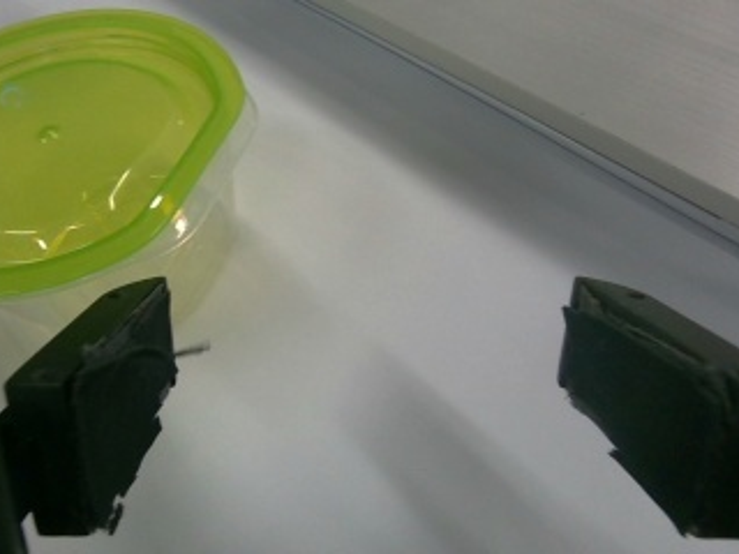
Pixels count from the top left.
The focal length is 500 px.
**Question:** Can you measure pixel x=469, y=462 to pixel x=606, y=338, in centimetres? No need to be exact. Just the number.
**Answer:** 7

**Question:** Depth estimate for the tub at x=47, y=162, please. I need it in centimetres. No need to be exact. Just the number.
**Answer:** 13

